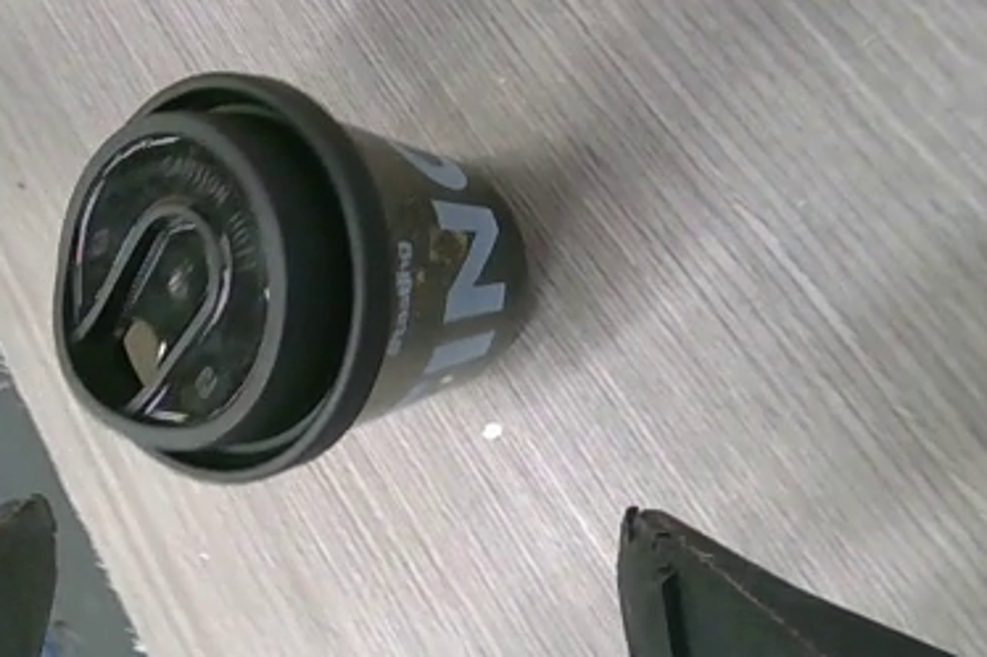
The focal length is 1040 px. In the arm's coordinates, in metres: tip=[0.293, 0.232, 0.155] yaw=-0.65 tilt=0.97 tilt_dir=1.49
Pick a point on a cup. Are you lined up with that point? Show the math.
Cup: at (281, 275)
Spot straight below the gripper: (684, 436)
Offset right in the image ~ -0.038 m
Offset up in the image ~ 0.037 m
Image right, in the arm's axes = (cos(yaw), sin(yaw)) = (cos(-0.65), sin(-0.65)) = (0.796, -0.605)
Image up, in the arm's axes = (-sin(yaw), cos(yaw)) = (0.605, 0.796)
Move = offset right * image right + offset up * image up = -0.038 * (0.796, -0.605) + 0.037 * (0.605, 0.796) = (-0.008, 0.052) m
Target = tip + move = (0.293, 0.232) + (-0.008, 0.052) = (0.285, 0.284) m
Length of the move = sqrt((-0.008)**2 + 0.052**2) = 0.053 m
Lined up (within 0.02 m)? 0.053 >= 0.02, so no
